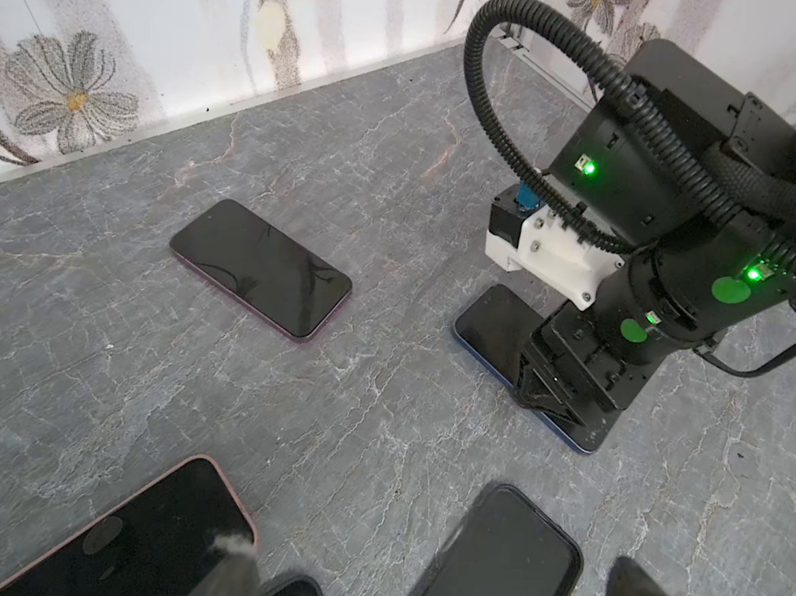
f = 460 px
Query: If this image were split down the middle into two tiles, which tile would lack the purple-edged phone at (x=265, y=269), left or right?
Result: right
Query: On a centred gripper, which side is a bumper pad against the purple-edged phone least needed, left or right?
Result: right
